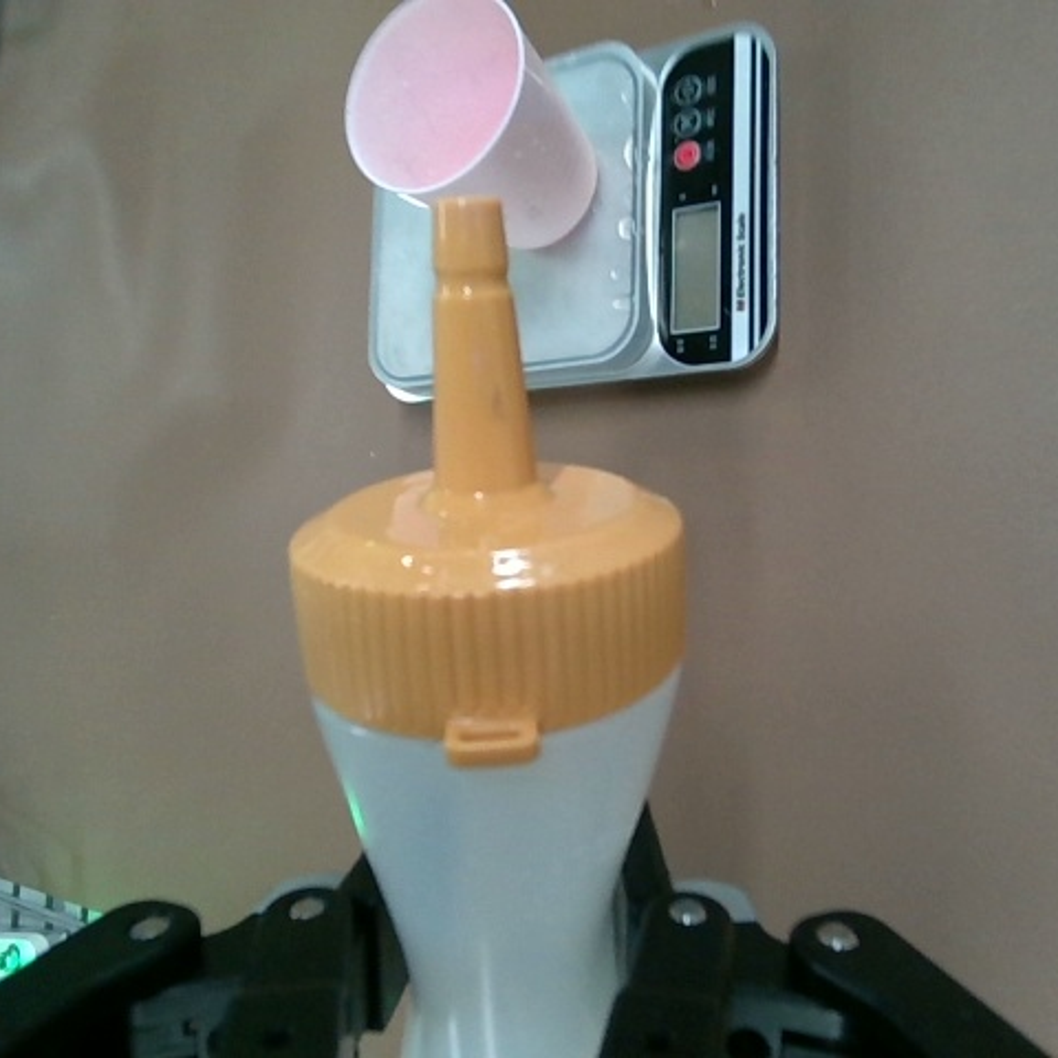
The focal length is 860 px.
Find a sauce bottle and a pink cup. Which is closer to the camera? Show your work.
Sauce bottle: pixel (490, 640), depth ~ 9.2 cm
Pink cup: pixel (463, 122), depth ~ 30.1 cm
Depths: 9.2 < 30.1
Answer: sauce bottle
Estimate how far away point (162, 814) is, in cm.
53.1
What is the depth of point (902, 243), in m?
0.34
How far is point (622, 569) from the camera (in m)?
0.09
